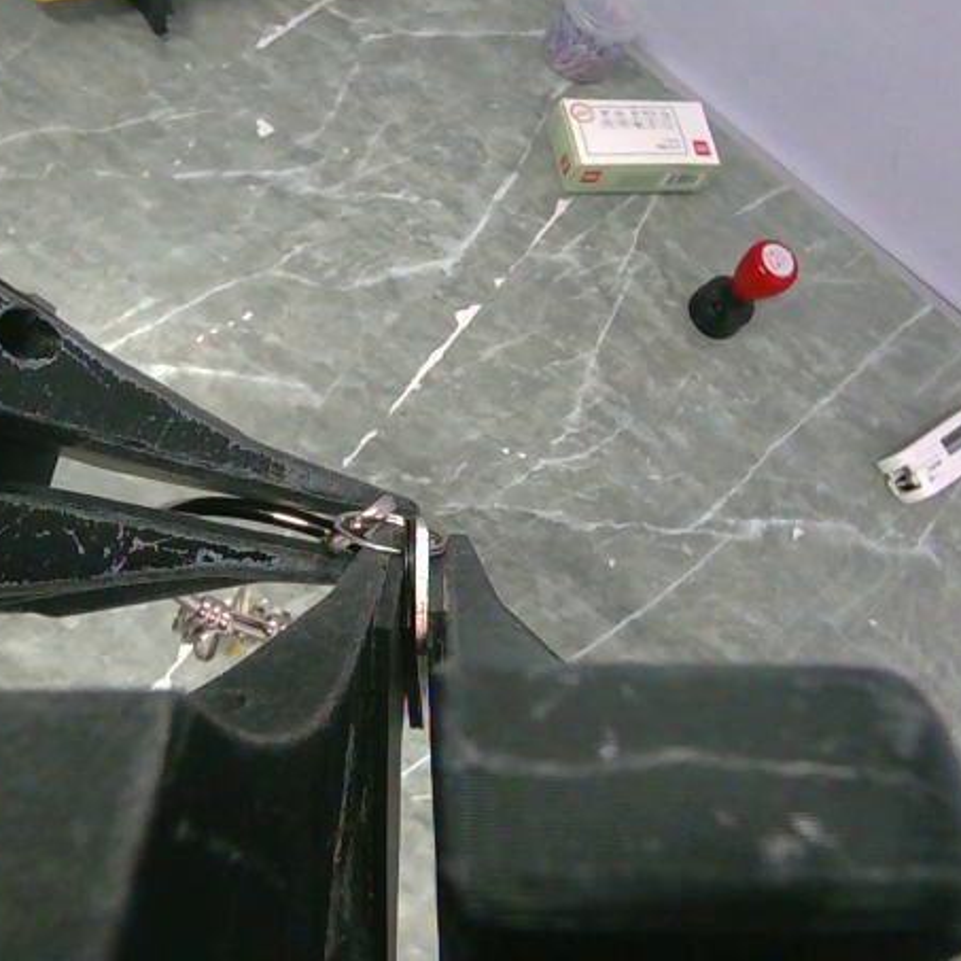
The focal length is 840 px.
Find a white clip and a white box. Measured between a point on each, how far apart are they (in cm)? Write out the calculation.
White clip: pixel (942, 452), depth: about 57.7 cm
White box: pixel (635, 145), depth: about 57.3 cm
Gap in the image plane: about 30.2 cm
Depth gap = 57.7 - 57.3 = 0.4 cm
Straight-line distance = sqrt(gap in the image plane^2 + depth gap^2) = sqrt(30.2^2 + 0.4^2) = 30.2 cm
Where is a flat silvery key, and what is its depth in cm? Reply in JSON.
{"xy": [418, 597], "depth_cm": 11.0}
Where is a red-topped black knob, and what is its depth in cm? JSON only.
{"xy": [741, 289], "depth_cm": 54.5}
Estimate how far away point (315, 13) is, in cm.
57.6
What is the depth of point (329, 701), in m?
0.073
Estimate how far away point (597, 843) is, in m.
0.030
